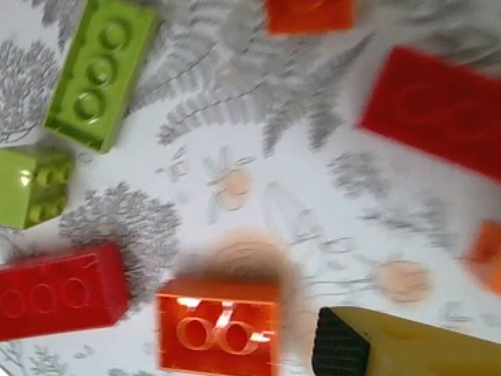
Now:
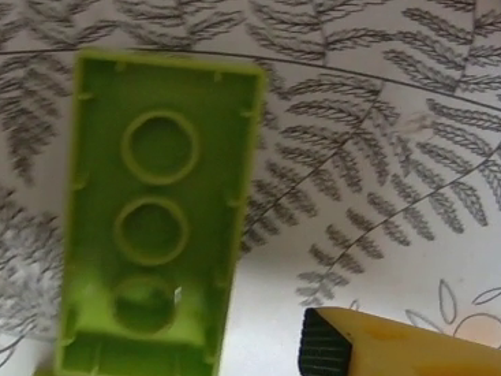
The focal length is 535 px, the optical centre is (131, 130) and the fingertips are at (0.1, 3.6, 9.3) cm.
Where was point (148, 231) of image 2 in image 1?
[97, 72]
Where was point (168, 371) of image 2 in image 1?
[87, 140]
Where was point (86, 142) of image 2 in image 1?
[84, 31]
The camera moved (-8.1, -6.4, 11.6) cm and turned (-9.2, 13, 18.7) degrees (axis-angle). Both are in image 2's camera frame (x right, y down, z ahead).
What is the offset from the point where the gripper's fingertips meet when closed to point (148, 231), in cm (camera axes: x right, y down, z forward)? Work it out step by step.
Match in image 1: (97, 72)
Lens distortion: small
With the camera's turn undone = (97, 72) rotated by (9.2, -13, -18.7) degrees = (-63, 15)
Shift in y = 15 − 231 = -216 px
Pixels from centre = 15 − 130 = -115 px
Depth = (focal length × move down − pixels from centre × move ahead) / shift = (535 × (-6.4) − (-115) × 11.6) / (-216) = (-3424 − (-1334)) / (-216) = -2090 / (-216) = 9.7 cm
Right of the camera = (x − centre x) × depth / focal length = (148 − 131) × 9.7 / 535 = 0.3 cm
Down from the camera = (y − centre y) × depth / focal length = (231 − 130) × 9.7 / 535 = 1.8 cm
From the fingertips = (right, down, depth) − fingertips = (0.3, 1.8, 9.7) − (0.1, 3.6, 9.3) = (0.2, -1.8, 0.4) cm
Would closing now pinch that exact spot? maybe
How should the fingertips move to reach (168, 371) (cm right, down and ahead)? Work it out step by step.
Match in image 1: (87, 140)
Lens distortion: small
With the camera's turn undone = (87, 140) rotated by (9.2, -13, -18.7) degrees = (-47, 88)
Shift in y = 88 − 371 = -283 px
Pixels from centre = 88 − 130 = -42 px
Depth = (focal length × move down − pixels from centre × move ahead) / shift = (535 × (-6.4) − (-42) × 11.6) / (-283) = (-3424 − (-487.2)) / (-283) = -2936.8 / (-283) = 10.4 cm
Right of the camera = (x − centre x) × depth / focal length = (168 − 131) × 10.4 / 535 = 0.7 cm
Down from the camera = (y − centre y) × depth / focal length = (371 − 130) × 10.4 / 535 = 4.7 cm
From the fingertips = (right, down, depth) − fingertips = (0.7, 4.7, 10.4) − (0.1, 3.6, 9.3) = (0.6, 1.1, 1.1) cm
Would closing now pinch that exact spot? maybe
